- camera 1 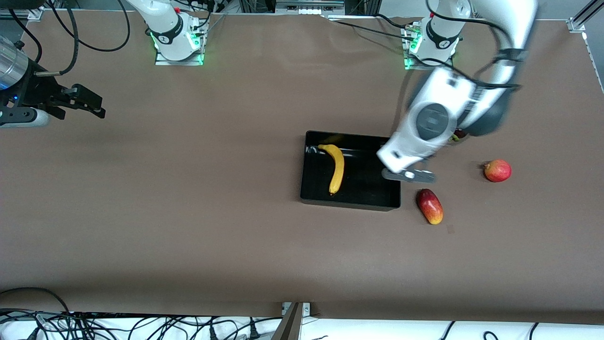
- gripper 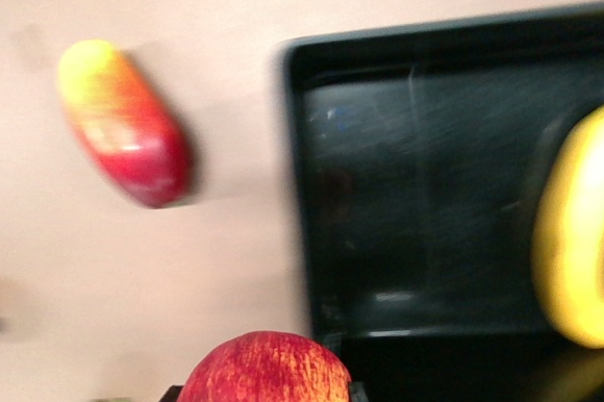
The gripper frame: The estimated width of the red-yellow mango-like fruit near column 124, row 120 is 7 cm.
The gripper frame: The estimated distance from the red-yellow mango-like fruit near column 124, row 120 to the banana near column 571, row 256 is 32 cm.
